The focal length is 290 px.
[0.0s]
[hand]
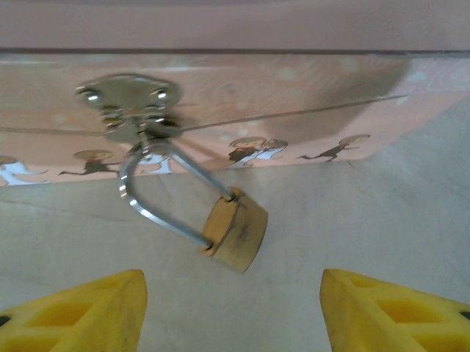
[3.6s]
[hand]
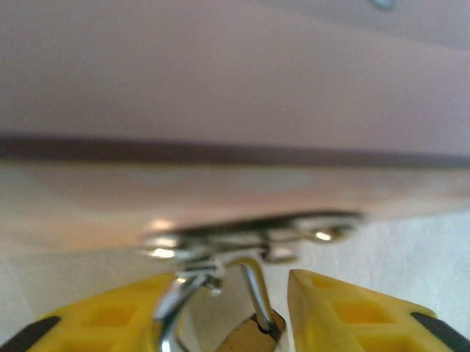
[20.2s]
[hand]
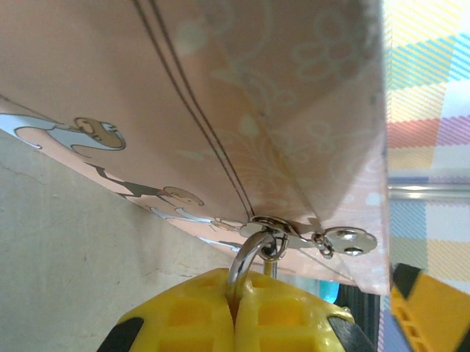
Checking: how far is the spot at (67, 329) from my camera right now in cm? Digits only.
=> 8.7
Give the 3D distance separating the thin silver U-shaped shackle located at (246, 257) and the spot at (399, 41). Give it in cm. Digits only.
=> 47.2
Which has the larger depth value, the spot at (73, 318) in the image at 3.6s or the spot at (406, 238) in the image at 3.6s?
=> spot at (406, 238) in the image at 3.6s
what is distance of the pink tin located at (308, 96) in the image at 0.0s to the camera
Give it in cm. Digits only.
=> 8.3
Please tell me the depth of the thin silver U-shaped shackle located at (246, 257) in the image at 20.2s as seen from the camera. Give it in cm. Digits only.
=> 7.9
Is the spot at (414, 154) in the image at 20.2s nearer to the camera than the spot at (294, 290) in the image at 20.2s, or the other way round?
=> spot at (294, 290) in the image at 20.2s
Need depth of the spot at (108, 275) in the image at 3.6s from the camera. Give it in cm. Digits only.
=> 8.9
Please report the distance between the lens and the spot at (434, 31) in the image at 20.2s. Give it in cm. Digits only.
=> 39.6
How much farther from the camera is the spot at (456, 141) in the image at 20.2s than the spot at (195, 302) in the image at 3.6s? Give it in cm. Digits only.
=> 46.8
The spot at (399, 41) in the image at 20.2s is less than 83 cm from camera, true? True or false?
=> True
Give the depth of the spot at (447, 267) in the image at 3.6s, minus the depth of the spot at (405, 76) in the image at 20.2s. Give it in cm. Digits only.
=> -31.9
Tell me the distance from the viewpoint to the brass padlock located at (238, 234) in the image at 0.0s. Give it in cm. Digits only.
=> 11.7
